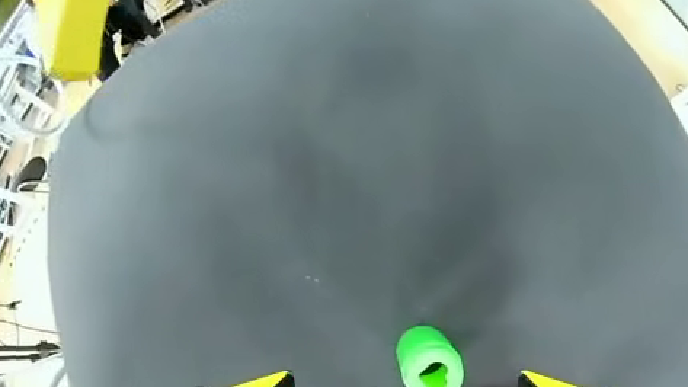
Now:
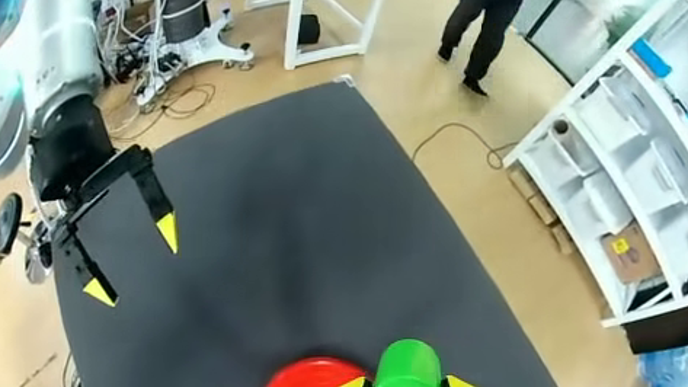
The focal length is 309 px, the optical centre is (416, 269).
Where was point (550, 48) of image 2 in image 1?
[682, 10]
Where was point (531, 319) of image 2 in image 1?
hidden
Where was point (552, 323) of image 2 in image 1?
hidden
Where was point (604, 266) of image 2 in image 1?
out of view
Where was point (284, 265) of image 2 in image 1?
[432, 174]
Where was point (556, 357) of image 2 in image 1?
hidden
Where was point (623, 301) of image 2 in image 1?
out of view
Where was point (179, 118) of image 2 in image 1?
hidden
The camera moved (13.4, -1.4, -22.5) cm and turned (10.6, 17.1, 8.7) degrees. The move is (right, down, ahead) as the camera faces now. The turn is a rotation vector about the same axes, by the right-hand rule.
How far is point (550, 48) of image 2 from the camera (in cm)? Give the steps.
Match in image 1: (682, 10)
Lens distortion: too large to triangulate
Depth by eye ≈ 244.8 cm
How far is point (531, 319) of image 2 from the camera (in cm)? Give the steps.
Match in image 1: hidden, so can't triangulate
Depth by eye ≈ 140.5 cm
